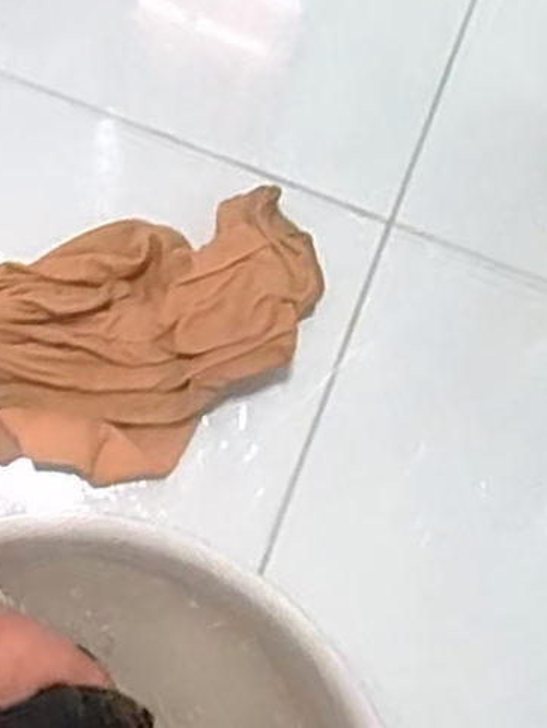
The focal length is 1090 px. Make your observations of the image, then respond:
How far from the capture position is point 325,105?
2.179 ft

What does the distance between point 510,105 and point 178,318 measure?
0.836 ft

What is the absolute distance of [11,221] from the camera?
0.643 meters

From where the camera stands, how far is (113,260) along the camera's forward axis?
602 mm

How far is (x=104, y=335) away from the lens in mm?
578

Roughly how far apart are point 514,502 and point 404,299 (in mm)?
134

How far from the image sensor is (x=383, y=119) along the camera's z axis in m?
0.667

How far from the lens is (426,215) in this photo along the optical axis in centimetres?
65.8

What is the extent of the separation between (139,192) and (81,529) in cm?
23.7

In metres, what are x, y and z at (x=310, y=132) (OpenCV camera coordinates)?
(0.021, -0.140, 0.660)

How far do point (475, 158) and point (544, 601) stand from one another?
0.859ft

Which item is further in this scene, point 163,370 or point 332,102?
point 332,102

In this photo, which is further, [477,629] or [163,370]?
[477,629]

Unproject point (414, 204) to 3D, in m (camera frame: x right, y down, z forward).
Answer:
(0.082, -0.095, 0.658)

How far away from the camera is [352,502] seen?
66.4cm

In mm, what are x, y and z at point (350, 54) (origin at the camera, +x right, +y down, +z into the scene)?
(46, -190, 674)

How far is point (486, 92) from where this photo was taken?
67.9 cm

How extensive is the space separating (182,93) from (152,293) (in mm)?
141

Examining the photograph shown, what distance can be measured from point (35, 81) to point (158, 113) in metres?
0.079

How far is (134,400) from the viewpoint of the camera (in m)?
0.587
